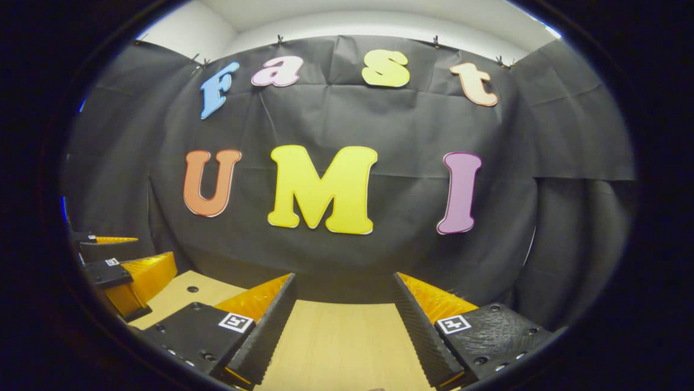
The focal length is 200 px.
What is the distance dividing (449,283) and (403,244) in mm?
292

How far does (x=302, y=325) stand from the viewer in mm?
480

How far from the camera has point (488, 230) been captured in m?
0.596

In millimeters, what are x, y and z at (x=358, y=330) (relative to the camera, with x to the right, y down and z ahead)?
(38, 466, 473)

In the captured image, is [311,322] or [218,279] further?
[218,279]

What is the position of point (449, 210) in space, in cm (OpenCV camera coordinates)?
(34.1, 5.2, 59.4)

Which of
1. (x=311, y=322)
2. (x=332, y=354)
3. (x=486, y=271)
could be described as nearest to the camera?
(x=332, y=354)

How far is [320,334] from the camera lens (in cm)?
43.8

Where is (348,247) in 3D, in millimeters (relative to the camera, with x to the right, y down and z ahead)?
(7, 186, 611)

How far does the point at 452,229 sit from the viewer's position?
0.597 metres

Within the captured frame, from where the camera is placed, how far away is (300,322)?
0.494 m

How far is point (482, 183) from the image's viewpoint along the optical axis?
0.589 metres

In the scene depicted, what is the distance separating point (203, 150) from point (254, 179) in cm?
32.2

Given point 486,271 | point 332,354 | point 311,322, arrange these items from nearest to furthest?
point 332,354 < point 311,322 < point 486,271

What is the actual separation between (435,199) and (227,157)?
774 millimetres

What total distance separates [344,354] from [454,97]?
40.53 inches

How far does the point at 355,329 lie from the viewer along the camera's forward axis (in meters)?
0.475

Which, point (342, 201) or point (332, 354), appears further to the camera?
point (342, 201)

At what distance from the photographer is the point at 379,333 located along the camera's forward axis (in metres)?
0.452

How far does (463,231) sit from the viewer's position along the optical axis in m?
0.598

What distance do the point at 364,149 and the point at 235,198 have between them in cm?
49.9

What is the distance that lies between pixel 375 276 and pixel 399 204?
0.961ft
